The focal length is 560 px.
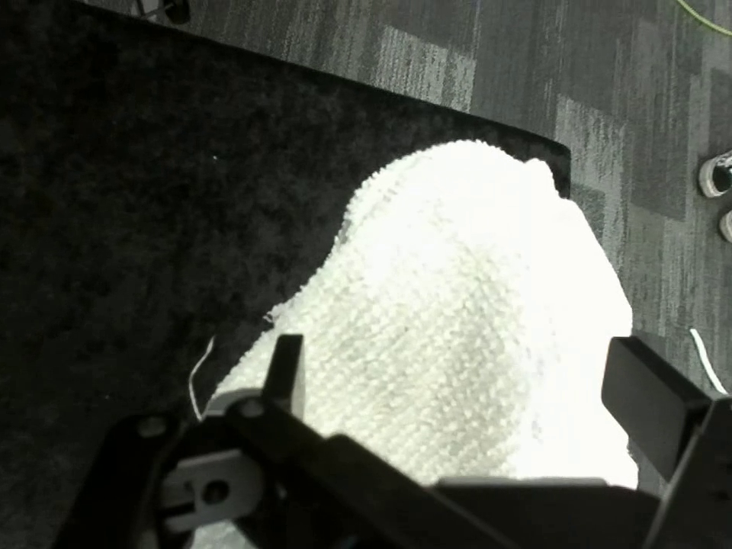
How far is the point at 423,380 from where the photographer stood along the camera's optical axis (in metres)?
0.17

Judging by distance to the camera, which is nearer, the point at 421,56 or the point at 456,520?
the point at 456,520

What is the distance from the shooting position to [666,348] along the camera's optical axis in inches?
62.77

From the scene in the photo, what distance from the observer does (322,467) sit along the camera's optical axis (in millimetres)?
89

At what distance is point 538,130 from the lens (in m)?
1.54

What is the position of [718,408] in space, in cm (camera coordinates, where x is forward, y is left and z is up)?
(12.0, -7.4, -2.8)

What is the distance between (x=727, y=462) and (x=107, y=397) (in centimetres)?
17.7

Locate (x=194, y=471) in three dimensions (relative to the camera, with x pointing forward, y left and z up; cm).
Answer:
(10.6, 3.3, -3.8)

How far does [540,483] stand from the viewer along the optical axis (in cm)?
9.8

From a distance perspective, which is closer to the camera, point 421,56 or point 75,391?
point 75,391

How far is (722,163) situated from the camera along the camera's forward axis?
65.99 inches

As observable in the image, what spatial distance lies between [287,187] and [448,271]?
8.5 cm

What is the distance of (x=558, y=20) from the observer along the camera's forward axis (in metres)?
1.60

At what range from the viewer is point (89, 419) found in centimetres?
18.6

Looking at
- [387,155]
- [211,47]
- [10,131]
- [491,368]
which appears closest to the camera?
[491,368]

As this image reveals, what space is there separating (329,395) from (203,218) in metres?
0.09

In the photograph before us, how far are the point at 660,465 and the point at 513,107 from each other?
4.922 feet

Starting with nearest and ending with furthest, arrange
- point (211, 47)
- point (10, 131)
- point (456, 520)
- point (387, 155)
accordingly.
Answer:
point (456, 520)
point (10, 131)
point (211, 47)
point (387, 155)

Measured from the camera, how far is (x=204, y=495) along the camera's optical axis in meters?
0.11

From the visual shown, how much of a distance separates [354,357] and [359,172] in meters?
0.10

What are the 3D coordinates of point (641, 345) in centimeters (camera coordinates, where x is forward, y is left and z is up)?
(15.1, -7.3, -1.9)

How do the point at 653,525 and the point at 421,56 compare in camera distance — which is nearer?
the point at 653,525

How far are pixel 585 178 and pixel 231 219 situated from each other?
1553 millimetres
